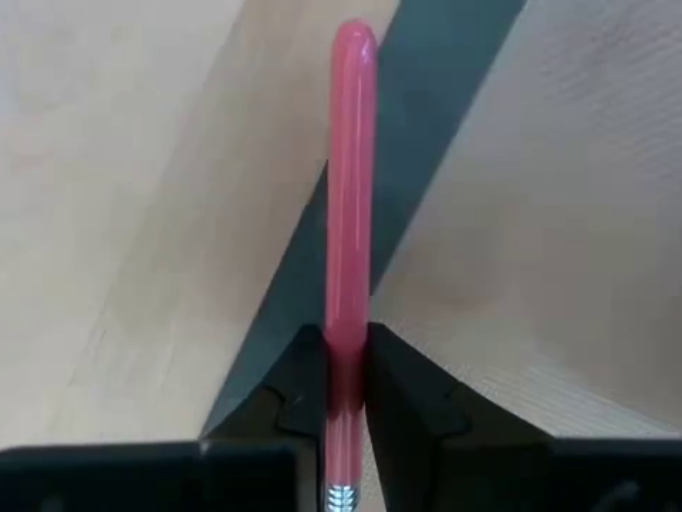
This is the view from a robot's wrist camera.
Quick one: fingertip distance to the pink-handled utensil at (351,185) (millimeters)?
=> 40mm
